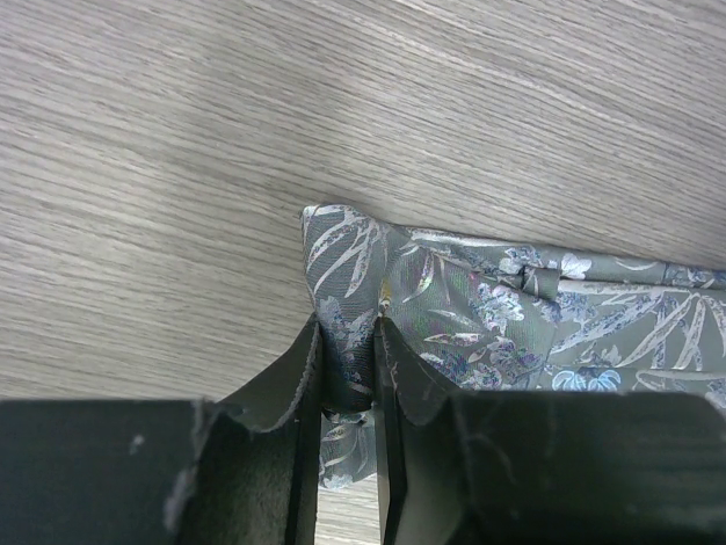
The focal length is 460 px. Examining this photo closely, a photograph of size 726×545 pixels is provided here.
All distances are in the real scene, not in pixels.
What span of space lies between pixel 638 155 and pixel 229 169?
0.492 ft

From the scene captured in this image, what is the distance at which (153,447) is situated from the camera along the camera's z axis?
0.104 ft

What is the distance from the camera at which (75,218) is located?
0.149 meters

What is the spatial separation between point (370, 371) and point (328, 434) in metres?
0.024

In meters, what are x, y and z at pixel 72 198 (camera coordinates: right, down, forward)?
(-0.095, -0.024, 0.148)

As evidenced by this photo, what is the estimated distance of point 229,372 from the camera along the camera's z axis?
168 mm

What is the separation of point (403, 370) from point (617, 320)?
0.116 meters

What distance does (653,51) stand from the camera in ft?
0.531

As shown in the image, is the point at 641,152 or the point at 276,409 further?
the point at 641,152

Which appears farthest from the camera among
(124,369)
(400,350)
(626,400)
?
(124,369)

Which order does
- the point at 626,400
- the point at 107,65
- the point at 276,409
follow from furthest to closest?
the point at 107,65
the point at 276,409
the point at 626,400

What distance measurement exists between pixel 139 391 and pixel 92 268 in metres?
0.048

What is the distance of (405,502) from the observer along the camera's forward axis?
6.4 centimetres

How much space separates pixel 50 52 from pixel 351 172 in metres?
0.099

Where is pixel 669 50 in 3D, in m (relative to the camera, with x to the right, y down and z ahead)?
(0.111, -0.080, 0.162)

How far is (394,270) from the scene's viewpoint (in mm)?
154

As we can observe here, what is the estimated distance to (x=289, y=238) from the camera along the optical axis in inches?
6.30

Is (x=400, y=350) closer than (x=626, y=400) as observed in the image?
No

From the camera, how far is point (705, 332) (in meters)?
0.181

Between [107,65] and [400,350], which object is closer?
[400,350]

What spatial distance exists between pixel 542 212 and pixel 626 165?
0.037 metres

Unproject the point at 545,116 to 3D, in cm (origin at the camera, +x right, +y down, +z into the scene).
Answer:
(6.5, -5.6, 16.2)

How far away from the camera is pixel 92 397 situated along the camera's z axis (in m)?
0.164
